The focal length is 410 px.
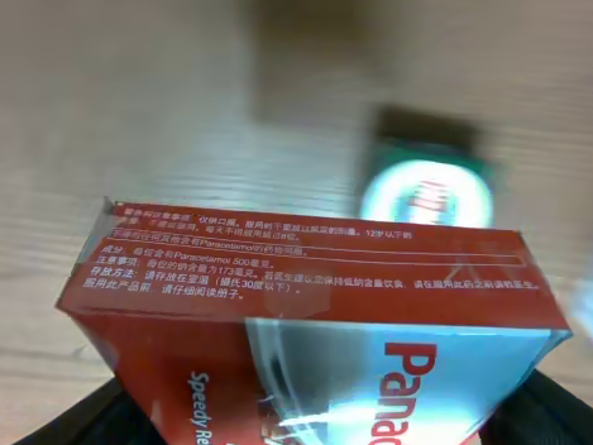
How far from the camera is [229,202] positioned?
227mm

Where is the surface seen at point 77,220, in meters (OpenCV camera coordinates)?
(-0.121, -0.001, 0.233)

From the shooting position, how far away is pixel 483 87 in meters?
0.198

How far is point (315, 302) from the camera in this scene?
2.49 inches

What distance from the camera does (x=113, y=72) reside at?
0.649ft

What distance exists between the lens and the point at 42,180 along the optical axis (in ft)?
0.730

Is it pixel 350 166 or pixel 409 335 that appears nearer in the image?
pixel 409 335

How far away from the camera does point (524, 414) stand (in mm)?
70

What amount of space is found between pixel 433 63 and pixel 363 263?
0.159 metres

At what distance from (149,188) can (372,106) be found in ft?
0.409

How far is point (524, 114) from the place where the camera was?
0.204 metres

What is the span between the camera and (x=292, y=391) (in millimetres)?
72

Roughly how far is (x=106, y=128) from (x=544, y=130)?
8.84 inches

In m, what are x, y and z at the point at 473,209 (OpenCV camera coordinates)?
(0.088, -0.007, 0.199)

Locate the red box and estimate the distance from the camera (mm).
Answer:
[288, 278], 67 mm

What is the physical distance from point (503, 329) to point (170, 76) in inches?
7.34

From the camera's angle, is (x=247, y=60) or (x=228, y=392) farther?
(x=247, y=60)

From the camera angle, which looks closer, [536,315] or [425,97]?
[536,315]

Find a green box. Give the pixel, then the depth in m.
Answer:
[430,183], 0.193 m
